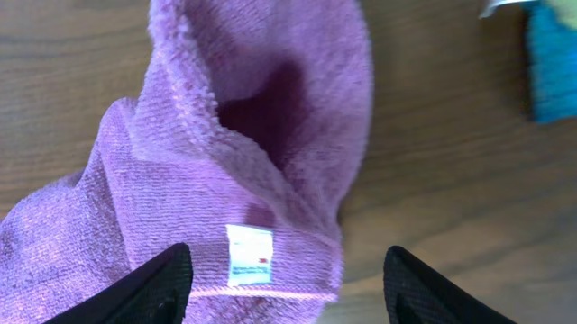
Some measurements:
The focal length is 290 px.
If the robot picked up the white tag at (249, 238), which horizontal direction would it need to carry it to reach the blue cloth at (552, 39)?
Right
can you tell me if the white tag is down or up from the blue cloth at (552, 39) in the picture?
Down
